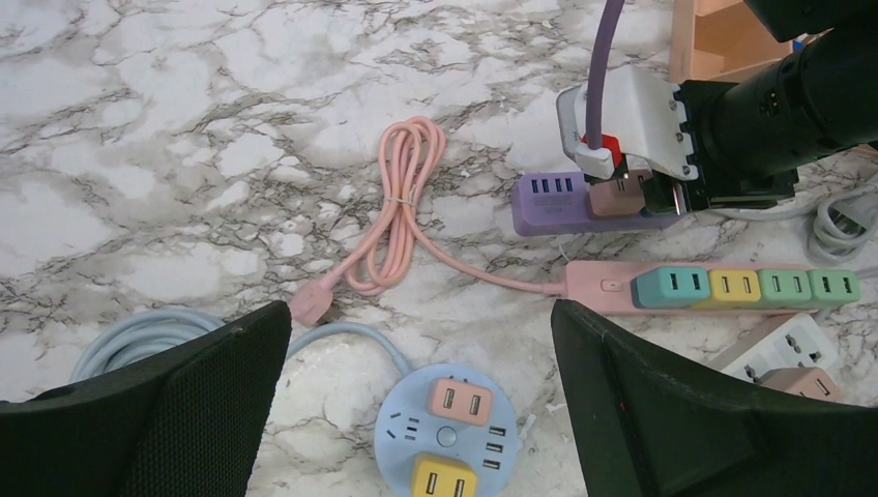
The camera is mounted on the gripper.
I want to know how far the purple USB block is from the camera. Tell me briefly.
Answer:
394 millimetres from the camera.
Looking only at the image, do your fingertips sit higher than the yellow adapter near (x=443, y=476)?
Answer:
Yes.
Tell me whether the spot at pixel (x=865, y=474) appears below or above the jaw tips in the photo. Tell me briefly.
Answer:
In the photo, the spot at pixel (x=865, y=474) is below the jaw tips.
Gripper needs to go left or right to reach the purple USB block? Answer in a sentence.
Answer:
I'd say right.
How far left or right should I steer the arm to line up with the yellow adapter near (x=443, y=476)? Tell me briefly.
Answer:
8 millimetres right, more or less.
